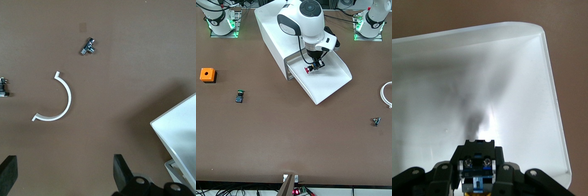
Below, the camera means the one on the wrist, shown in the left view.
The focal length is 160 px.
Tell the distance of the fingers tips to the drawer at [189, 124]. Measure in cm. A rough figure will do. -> 39
